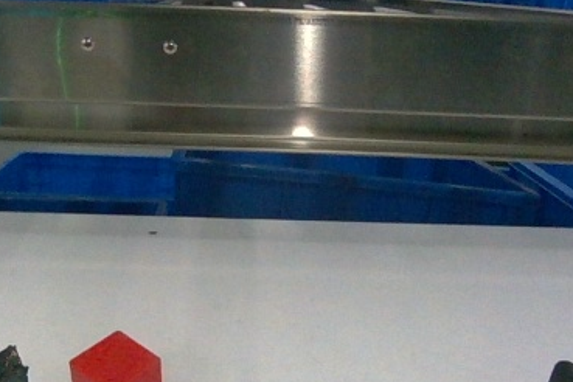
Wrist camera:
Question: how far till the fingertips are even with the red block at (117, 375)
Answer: Close to 0.160m.

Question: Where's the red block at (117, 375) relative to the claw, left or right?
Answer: Hmm, left.

